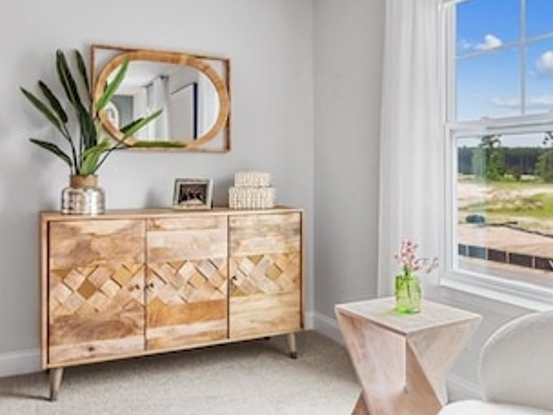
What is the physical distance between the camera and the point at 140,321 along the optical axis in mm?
2943

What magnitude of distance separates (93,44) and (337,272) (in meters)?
2.15

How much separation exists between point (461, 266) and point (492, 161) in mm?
588

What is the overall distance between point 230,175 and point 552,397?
2423mm

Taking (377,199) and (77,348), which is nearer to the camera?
(77,348)

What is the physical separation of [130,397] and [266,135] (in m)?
1.88

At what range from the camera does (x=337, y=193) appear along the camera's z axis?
12.3 ft

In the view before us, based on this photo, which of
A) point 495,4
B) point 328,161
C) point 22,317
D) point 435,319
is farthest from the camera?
point 328,161

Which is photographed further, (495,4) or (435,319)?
(495,4)

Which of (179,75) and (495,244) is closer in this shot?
(495,244)

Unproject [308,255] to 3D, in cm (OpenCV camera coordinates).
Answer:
(23, 34, 406)

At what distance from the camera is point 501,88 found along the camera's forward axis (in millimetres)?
2635

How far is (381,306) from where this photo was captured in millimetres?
2231

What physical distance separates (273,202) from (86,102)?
129 cm

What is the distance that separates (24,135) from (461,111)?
2.40m

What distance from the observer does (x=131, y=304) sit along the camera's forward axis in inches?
115

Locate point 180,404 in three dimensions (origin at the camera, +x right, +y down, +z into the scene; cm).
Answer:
(-47, 95, 273)

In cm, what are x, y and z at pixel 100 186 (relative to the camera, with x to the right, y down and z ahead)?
(-104, -13, 323)

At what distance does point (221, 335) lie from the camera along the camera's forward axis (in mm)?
3175

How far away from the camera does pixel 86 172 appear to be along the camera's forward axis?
297 centimetres

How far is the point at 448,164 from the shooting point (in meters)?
2.92

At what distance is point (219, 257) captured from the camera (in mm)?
3140

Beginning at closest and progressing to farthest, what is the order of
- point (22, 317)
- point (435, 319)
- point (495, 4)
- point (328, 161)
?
1. point (435, 319)
2. point (495, 4)
3. point (22, 317)
4. point (328, 161)
